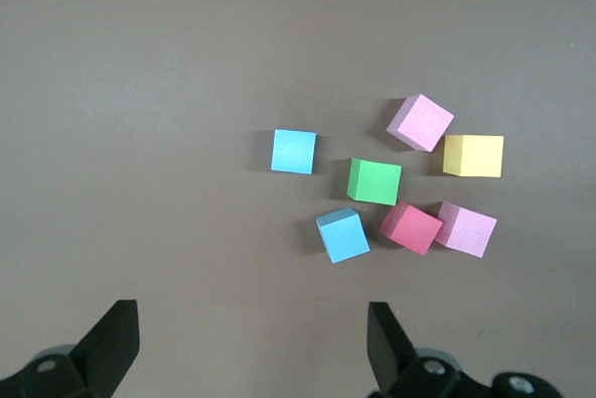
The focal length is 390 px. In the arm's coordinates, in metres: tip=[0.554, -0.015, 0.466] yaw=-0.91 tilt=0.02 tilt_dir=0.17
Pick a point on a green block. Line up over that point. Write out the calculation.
Green block: pixel (375, 182)
Where the gripper would land: (267, 195)
Gap right in the picture ≈ 0.160 m
Gap up in the picture ≈ 0.023 m
Picture right, in the arm's axes = (cos(yaw), sin(yaw)) = (cos(-0.91), sin(-0.91)) = (0.614, -0.790)
Picture up, in the arm's axes = (-sin(yaw), cos(yaw)) = (0.790, 0.614)
Move = gap right × picture right + gap up × picture up = 0.160 × (0.614, -0.790) + 0.023 × (0.790, 0.614) = (0.116, -0.112) m
Target = tip + move = (0.554, -0.015) + (0.116, -0.112) = (0.670, -0.127) m
Distance to move = √(0.116² + (-0.112)²) = 0.161 m
Lined up before moving (within 0.02 m)? 0.161 ≥ 0.02, so no
